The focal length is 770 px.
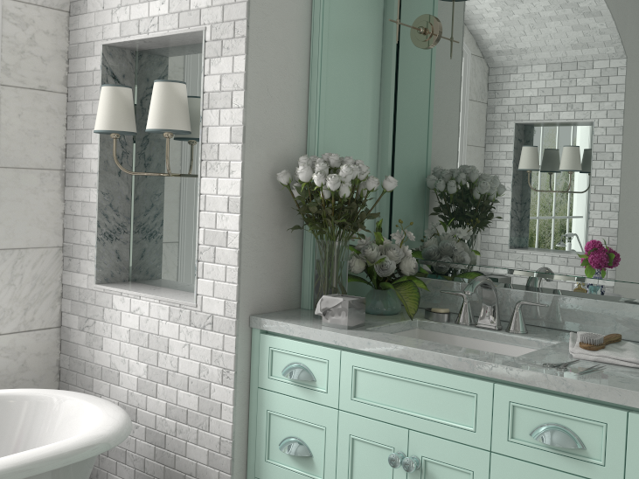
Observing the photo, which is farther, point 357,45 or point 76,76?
point 76,76

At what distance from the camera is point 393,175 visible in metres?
3.44

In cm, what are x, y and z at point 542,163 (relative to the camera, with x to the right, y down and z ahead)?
(87, -30, 298)

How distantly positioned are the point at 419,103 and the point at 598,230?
3.15ft

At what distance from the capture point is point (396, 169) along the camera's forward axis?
3434mm

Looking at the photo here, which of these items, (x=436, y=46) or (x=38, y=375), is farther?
(x=38, y=375)

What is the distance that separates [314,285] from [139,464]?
1148 mm

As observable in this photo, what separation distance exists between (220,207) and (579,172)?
54.1 inches

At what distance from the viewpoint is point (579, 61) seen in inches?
113

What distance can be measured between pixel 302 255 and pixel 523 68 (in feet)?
3.84

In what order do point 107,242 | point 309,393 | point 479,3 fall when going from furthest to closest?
1. point 107,242
2. point 479,3
3. point 309,393

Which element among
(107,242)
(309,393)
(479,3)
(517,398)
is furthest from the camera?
(107,242)

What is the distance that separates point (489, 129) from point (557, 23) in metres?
0.49

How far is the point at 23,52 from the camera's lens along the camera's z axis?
11.5ft

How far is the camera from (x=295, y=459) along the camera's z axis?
114 inches

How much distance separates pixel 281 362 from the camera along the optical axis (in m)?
2.94

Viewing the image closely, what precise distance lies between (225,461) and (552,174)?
1676 mm

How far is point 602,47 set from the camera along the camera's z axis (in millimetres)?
2810

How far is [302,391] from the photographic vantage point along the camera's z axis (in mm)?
2868

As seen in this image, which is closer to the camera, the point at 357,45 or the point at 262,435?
the point at 262,435

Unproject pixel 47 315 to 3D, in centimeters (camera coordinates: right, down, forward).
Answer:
(-128, 36, 372)

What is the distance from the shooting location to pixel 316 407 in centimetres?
282

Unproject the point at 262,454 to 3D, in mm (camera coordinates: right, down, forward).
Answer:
(-217, 822, 3011)
